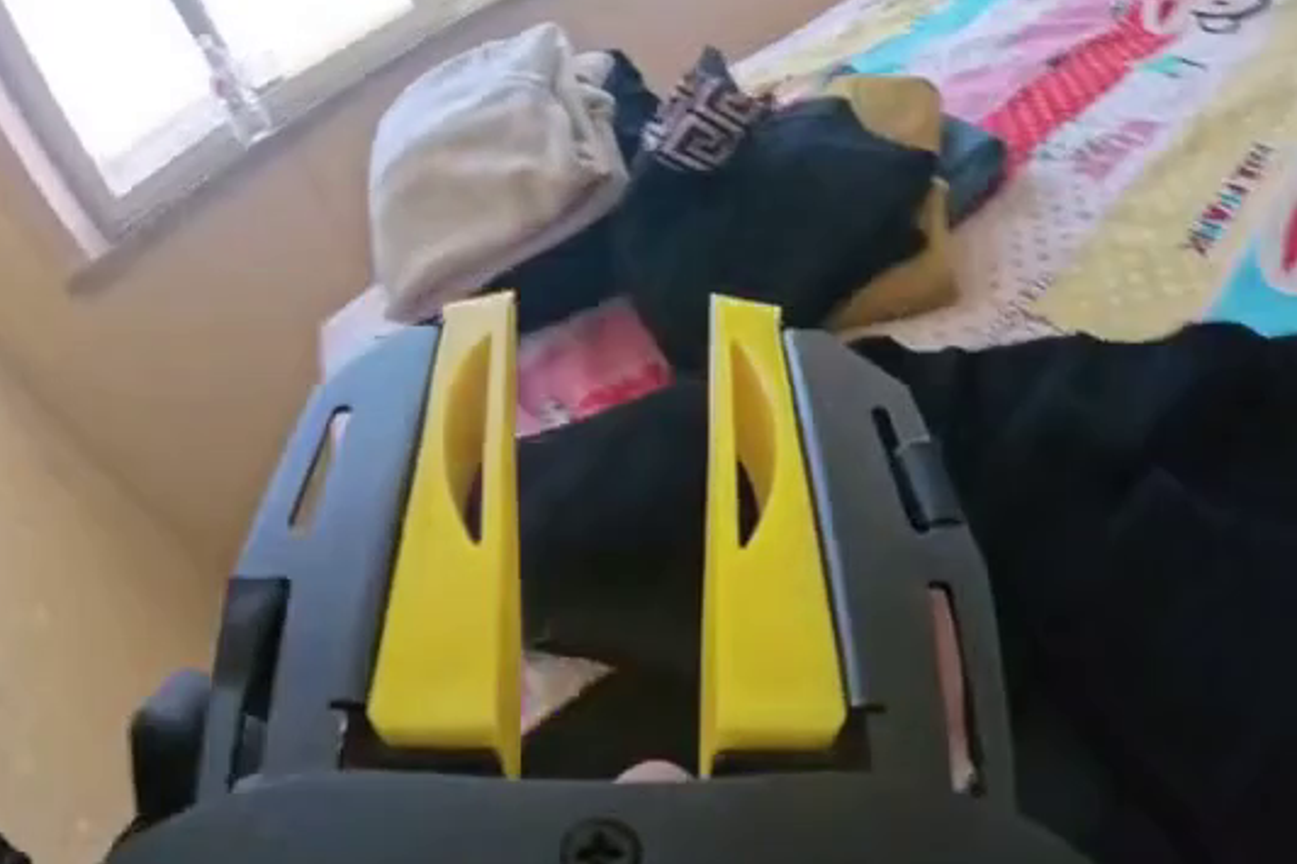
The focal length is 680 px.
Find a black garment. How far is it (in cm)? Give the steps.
Location: (813, 205)
Opposite edges: (620, 278), (936, 169)
Size in the image = sqrt((936 - 620)^2 + (278 - 169)^2) = 334 px
Real size ≈ 26.7 cm
Depth = focal length * real size / size in the image = 680 * 26.7 / 334 = 54.4 cm
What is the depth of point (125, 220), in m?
1.264
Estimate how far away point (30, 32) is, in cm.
108.5
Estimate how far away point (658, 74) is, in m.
1.606
